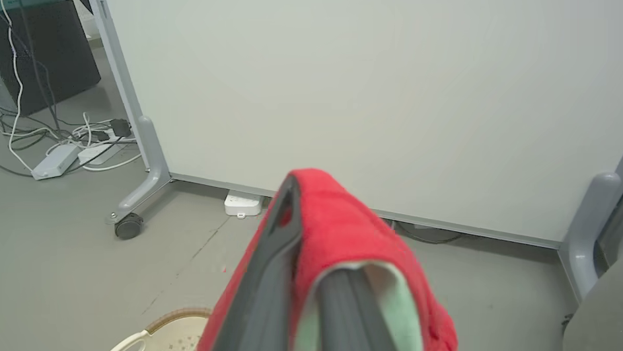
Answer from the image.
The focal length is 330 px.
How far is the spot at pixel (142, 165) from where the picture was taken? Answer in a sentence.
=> The spot at pixel (142, 165) lies at roughly 1077 mm from the camera.
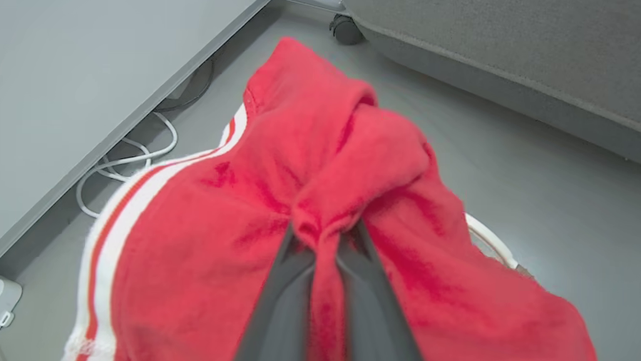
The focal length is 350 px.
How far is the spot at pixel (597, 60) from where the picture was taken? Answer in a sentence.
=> The spot at pixel (597, 60) lies at roughly 315 mm from the camera.
